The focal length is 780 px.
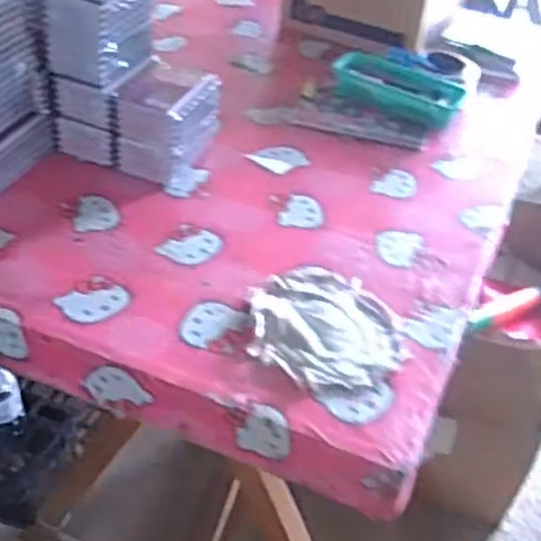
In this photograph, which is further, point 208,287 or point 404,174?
point 404,174

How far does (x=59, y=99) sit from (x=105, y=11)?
0.16m

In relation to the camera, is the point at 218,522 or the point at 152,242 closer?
the point at 152,242

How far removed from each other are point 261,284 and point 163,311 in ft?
0.42

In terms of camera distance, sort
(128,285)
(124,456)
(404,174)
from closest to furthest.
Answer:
(128,285), (404,174), (124,456)

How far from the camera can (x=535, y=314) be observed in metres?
2.00

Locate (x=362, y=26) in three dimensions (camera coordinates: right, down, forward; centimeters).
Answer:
(19.4, -51.1, 165.3)

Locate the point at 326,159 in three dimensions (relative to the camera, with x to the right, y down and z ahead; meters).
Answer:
(0.090, -0.177, 1.253)

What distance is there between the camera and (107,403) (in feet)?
2.98

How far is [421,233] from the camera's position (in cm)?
111.4

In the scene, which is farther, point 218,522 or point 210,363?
point 218,522

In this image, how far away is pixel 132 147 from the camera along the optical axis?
1155mm

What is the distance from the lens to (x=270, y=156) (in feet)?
4.03

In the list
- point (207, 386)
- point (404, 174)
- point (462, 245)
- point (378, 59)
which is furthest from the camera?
point (378, 59)

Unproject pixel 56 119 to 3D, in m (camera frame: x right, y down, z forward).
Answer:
(-0.317, -0.223, 1.176)

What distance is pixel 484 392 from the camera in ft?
5.53

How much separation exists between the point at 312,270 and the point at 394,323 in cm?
13.3

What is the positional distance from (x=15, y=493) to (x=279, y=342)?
2.774 feet

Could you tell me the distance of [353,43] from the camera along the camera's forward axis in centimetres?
164.7

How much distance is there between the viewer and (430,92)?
4.574 ft

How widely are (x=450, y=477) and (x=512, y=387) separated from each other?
316mm

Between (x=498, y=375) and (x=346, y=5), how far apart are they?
0.82 meters

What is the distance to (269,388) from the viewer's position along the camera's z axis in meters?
0.84
